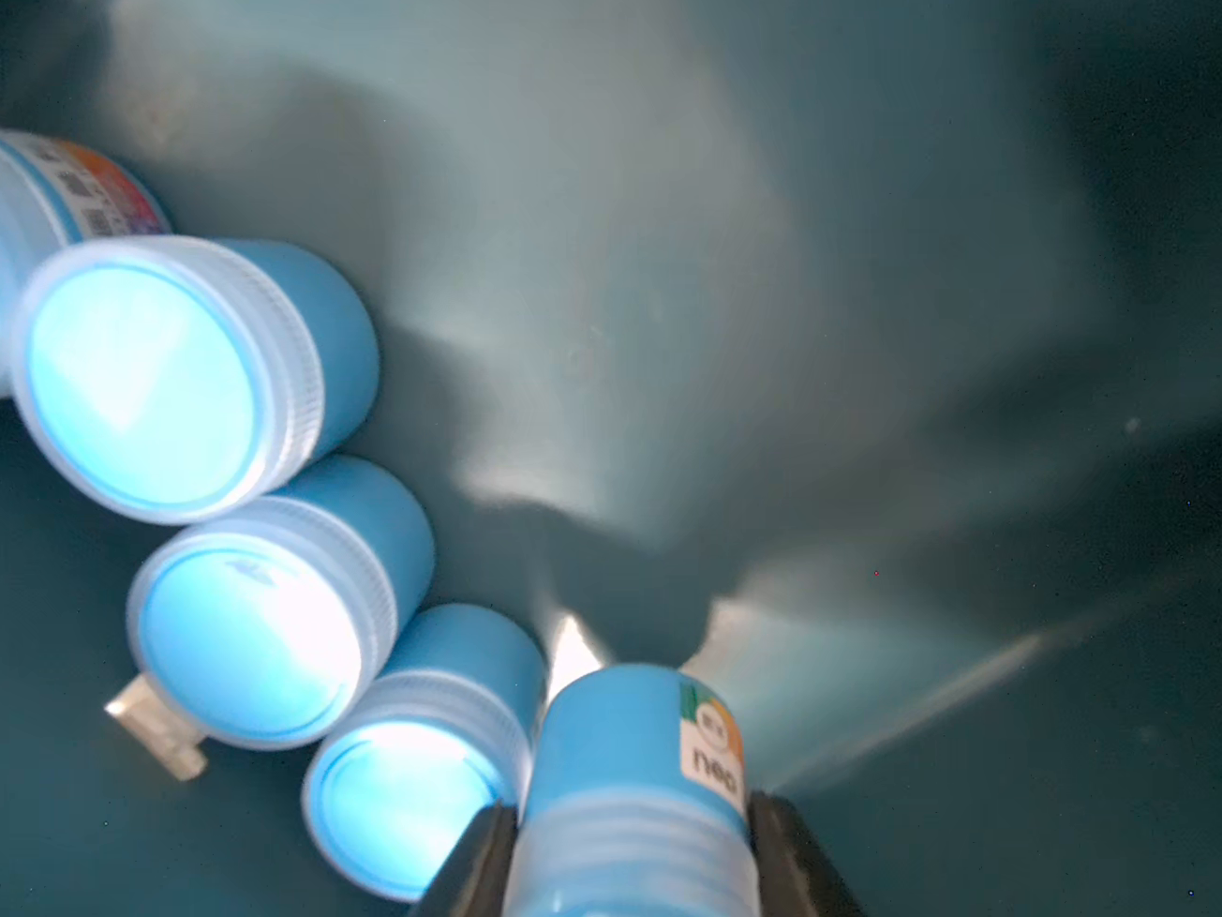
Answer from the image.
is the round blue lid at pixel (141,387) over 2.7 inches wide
No.

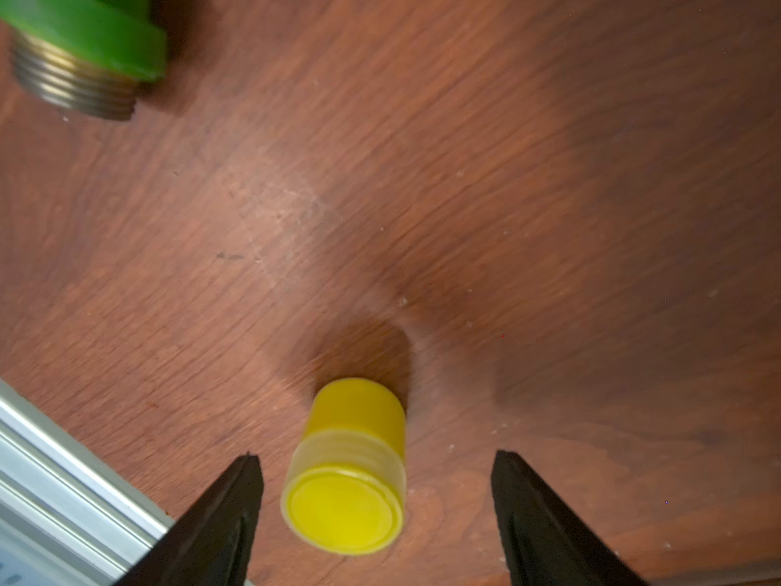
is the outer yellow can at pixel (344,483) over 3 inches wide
No.

